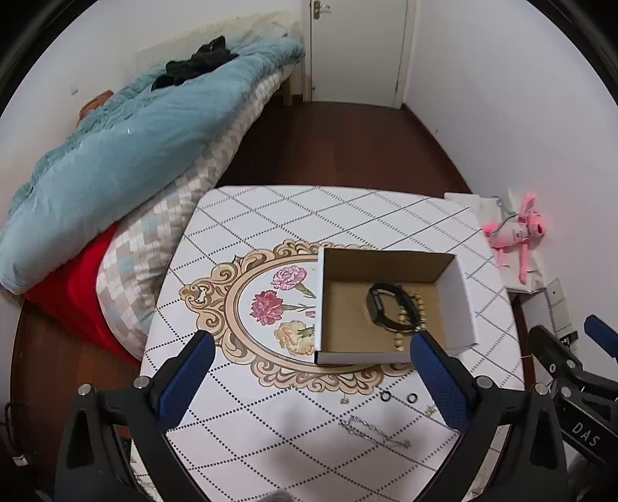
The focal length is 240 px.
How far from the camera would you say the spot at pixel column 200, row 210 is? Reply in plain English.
Depth: 403mm.
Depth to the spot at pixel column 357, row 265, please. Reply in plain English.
About 291mm from the camera.
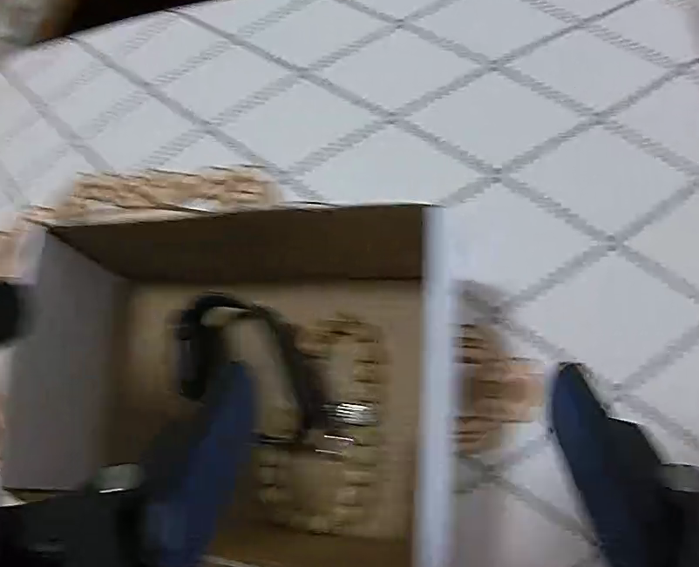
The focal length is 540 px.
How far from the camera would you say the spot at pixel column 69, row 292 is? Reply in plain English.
Depth: 229mm.
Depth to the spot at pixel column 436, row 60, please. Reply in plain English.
About 270mm from the camera.
